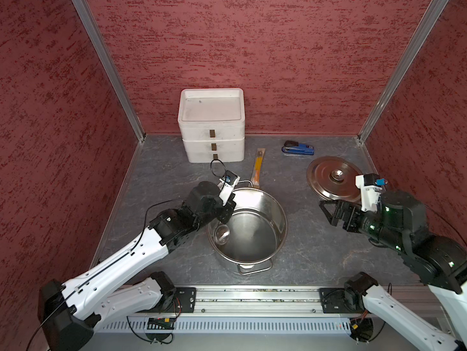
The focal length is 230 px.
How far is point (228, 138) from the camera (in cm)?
99.3
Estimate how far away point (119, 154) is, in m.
1.06
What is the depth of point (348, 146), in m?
1.20
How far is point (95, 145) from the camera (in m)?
0.89
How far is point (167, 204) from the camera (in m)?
0.98
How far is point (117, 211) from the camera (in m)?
1.00
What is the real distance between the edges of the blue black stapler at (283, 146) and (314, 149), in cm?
15.1
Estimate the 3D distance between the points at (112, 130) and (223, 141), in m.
0.49
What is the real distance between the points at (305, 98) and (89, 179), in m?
0.96
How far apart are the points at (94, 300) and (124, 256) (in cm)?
8.0
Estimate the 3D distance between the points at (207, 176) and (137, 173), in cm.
32.6
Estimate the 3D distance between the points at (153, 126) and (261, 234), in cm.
78.6
